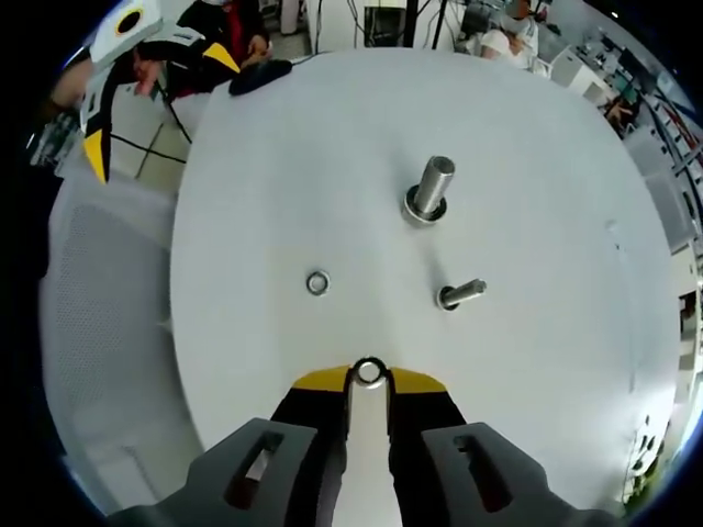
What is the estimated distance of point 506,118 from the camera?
0.783 feet

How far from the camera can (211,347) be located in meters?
0.164

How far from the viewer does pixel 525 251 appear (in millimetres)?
181

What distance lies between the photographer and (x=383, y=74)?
0.261m

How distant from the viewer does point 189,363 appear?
0.159m

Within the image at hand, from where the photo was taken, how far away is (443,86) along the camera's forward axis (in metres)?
0.254

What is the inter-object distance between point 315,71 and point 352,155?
0.216 metres

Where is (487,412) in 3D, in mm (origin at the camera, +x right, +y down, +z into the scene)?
(106, 119, 145)

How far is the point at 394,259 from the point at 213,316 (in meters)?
0.162

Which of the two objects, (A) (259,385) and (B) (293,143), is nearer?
(A) (259,385)

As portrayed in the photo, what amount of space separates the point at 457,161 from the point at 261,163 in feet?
0.670

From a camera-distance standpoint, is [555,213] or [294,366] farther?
[555,213]

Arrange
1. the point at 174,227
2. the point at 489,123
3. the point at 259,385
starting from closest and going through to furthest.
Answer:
the point at 259,385, the point at 174,227, the point at 489,123

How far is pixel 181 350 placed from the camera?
16.2 centimetres

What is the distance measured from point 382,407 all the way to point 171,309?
0.213 m

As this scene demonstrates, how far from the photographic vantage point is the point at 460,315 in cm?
16.8

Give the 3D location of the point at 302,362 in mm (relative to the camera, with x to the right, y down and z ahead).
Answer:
(-42, 71, 161)

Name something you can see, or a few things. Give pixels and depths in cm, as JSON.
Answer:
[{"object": "pinched washer", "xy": [370, 371], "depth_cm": 11.9}]
